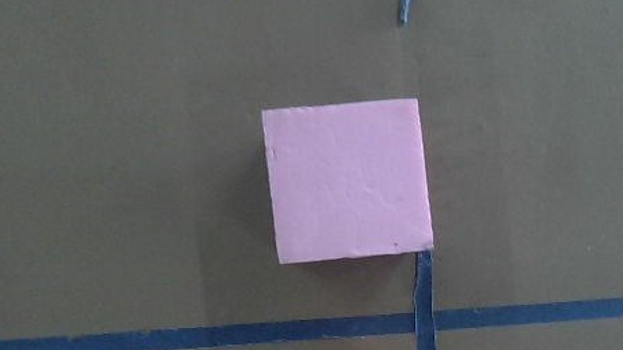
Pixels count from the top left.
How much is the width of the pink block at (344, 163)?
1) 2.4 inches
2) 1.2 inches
1
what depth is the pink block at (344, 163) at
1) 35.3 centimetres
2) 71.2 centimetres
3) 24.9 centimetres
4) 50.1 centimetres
3
